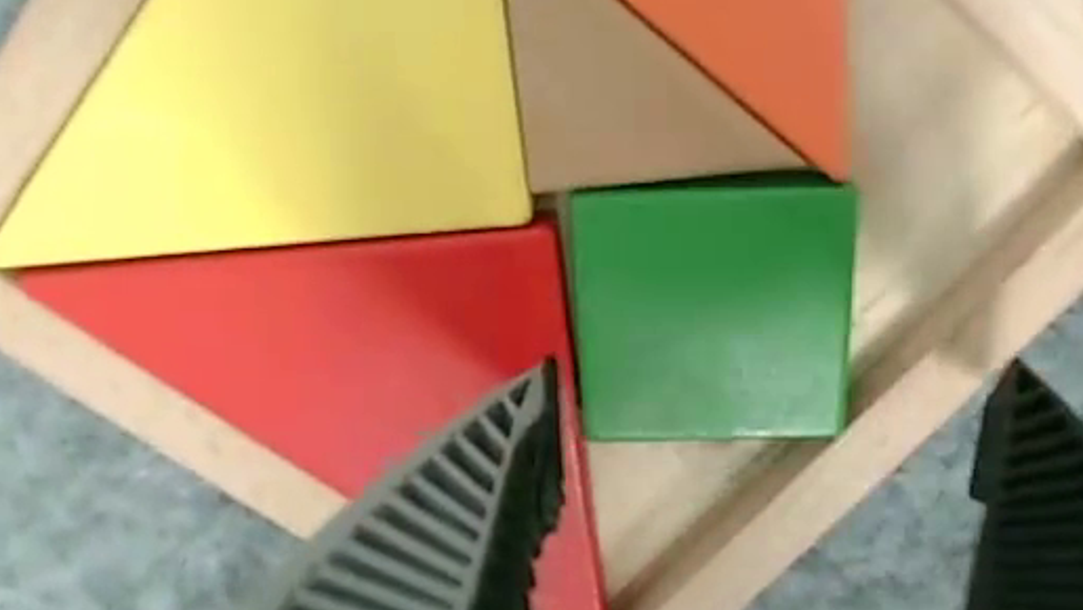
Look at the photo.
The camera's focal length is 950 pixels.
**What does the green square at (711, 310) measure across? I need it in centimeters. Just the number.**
4

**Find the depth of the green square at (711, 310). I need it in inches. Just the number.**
5

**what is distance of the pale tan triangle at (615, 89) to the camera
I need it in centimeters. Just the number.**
11

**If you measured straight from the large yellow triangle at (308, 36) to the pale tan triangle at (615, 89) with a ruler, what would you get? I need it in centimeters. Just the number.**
4

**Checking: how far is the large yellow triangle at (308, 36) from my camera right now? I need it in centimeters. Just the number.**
11

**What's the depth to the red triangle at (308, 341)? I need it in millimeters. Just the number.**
126

